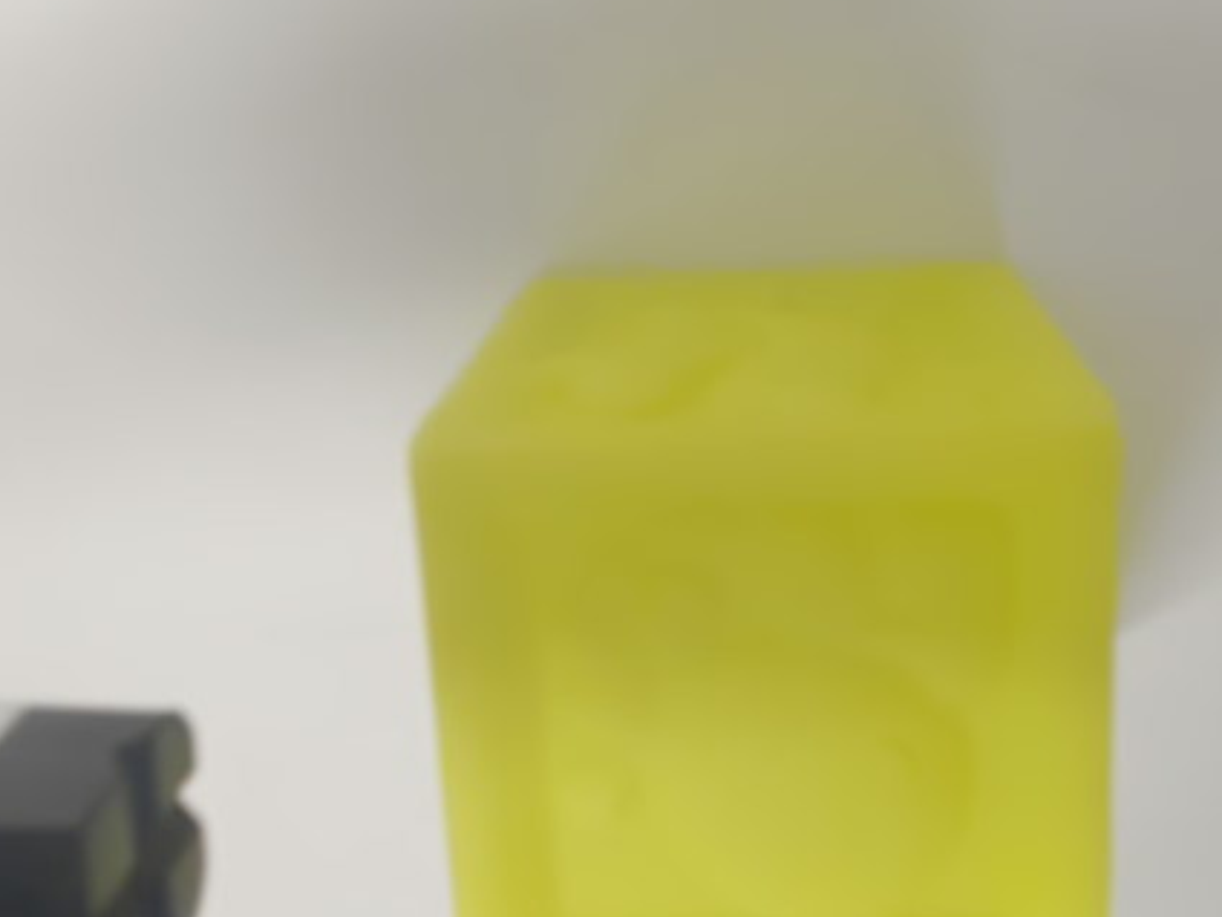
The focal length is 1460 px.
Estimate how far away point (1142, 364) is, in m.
0.16
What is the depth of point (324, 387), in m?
0.16
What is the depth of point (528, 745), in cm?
11.9
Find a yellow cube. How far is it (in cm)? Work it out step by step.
Position in the image: (770, 529)
Edge pixels: (432, 649), (1110, 641)
Size in pixels = √((1110 - 432)² + (649 - 641)²) = 678 px
Physical size ≈ 5.4 cm
Distance = focal length · physical size / size in pixels = 1460 · 5.4 / 678 = 11.6 cm
